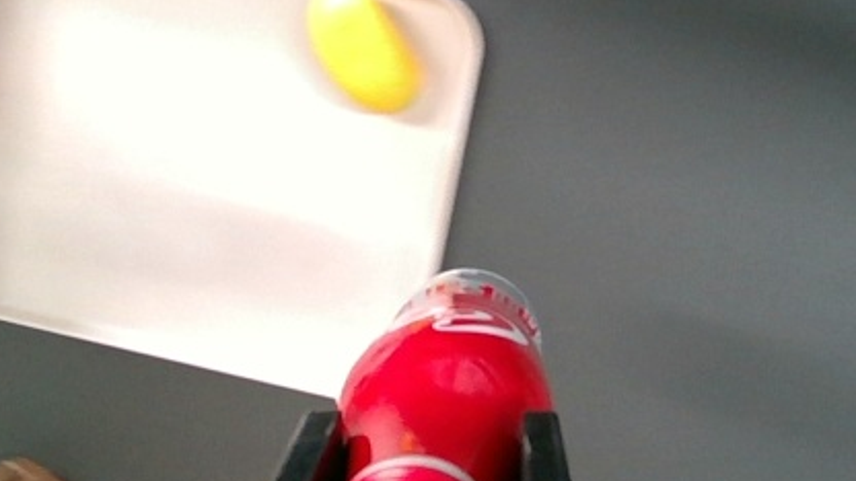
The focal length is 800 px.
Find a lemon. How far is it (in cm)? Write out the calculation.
Location: (363, 48)
Edges: (327, 73), (396, 24)
Span in pixels = √((396 - 327)² + (73 - 24)²) = 85 px
Actual span ≈ 4.8 cm
Depth = focal length × actual span / span in pixels = 800 × 4.8 / 85 = 45.2 cm
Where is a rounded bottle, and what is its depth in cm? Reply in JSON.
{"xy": [431, 477], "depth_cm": 11.7}
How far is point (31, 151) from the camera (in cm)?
51.4
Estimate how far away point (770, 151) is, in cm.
48.4
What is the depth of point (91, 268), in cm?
52.3
